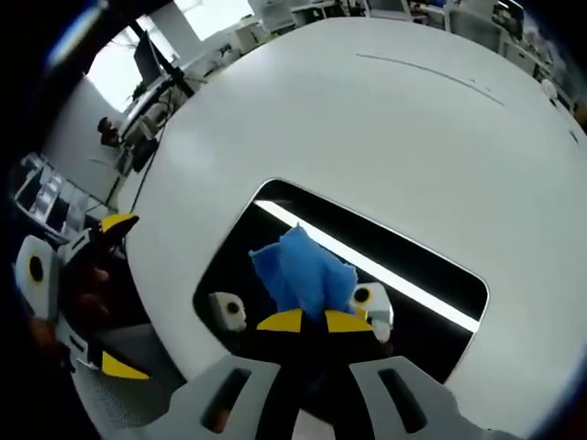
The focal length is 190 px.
[request] I want to know how far the spot at pixel <464, 200> is from the camera. Answer in meters. Leave out the unit.
[reply] 0.132
[request] i need the depth for the crumpled blue cleaning cloth
Answer in meters. Leave out the unit. It may not be in the frame, in which case answer 'can't see it'.
[reply] 0.117
[request] What's the depth of the spot at pixel <255, 133> in this frame (meters)? Leave out the unit.
[reply] 0.238
